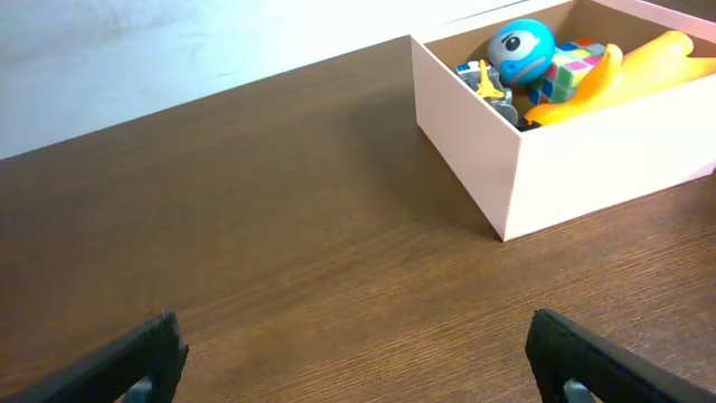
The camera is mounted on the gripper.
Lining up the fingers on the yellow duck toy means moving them 21.7 centimetres right and 4.4 centimetres up.
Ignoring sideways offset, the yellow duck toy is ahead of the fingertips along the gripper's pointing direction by 21.1 centimetres.
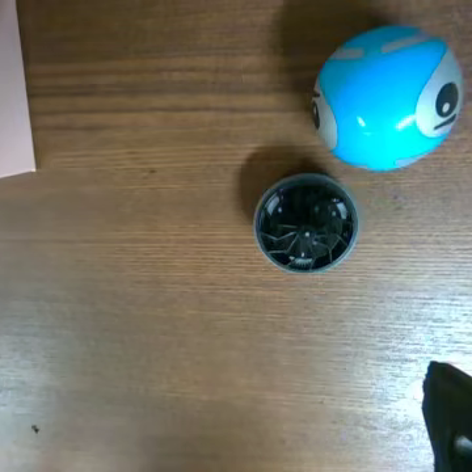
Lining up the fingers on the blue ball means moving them 7.5 centimetres right and 5.5 centimetres up.
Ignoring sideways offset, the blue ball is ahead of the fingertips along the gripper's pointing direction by 10.1 centimetres.
